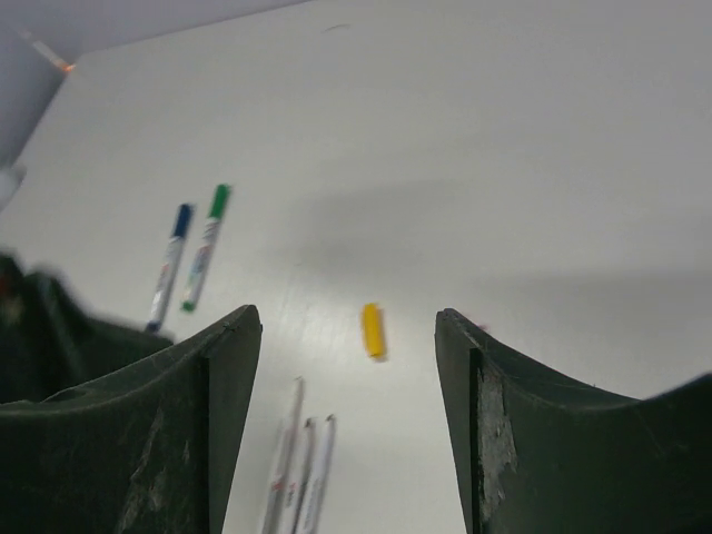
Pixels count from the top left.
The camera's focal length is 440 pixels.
Of the surface at (537, 414) and the surface at (165, 194), nearest the camera position is the surface at (537, 414).
The distance between the lens and the surface at (644, 508) is 4.5cm.
The additional distance from the camera to the surface at (533, 344), beyond the surface at (131, 387), is 22.4cm.
A string stretched from the surface at (268, 468) to the surface at (131, 387) would measure 27.9cm.
Between the surface at (533, 344) and the surface at (389, 273), the distance is 12.4cm.
The straight-line distance between the surface at (644, 508) and the surface at (165, 194) is 54.2cm.
The camera sees the surface at (389, 273) at a depth of 36.6cm.
The surface at (268, 468) lies at roughly 32.5cm from the camera.
